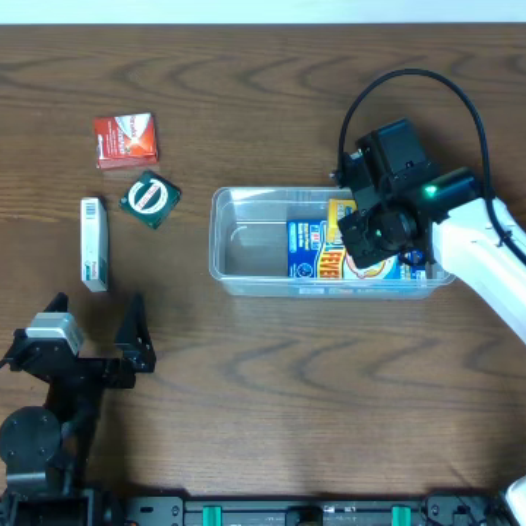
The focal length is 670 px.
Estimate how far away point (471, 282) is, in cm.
57.3
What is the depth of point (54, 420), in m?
0.60
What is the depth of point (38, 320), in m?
0.73
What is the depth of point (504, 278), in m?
0.52
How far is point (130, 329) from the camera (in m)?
0.70
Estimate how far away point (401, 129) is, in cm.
66.2
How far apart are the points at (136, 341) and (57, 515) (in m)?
0.18
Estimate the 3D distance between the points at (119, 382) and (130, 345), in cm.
5.3
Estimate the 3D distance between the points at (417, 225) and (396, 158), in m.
0.09
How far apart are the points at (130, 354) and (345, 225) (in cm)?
28.2
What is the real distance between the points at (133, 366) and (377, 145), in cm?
34.7
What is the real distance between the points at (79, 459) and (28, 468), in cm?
8.8
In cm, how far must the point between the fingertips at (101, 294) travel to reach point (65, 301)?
4.8
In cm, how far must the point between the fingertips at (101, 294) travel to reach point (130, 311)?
5.9
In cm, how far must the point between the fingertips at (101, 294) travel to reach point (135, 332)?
8.6
